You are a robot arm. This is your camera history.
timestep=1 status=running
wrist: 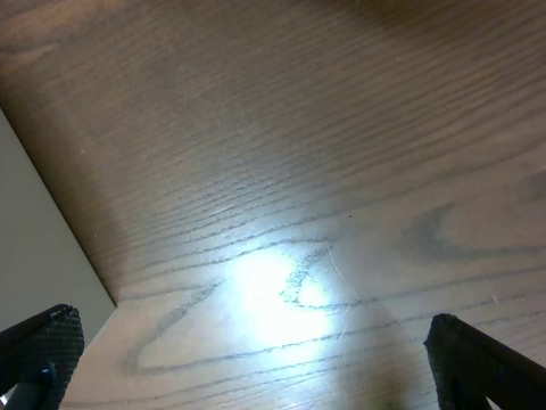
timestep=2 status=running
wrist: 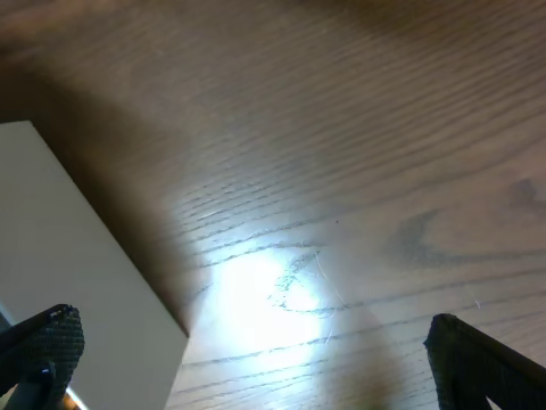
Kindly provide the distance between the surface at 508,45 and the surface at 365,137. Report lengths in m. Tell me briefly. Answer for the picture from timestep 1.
Somewhere around 0.088 m.

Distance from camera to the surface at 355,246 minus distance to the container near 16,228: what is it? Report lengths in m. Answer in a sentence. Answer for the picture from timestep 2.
It's 0.069 m deeper.

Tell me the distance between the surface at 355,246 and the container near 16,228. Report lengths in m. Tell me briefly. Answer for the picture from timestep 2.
About 0.197 m apart.

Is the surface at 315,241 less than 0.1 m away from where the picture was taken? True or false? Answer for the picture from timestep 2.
False.

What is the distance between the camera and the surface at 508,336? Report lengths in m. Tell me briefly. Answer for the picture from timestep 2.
Estimated at 0.265 m.

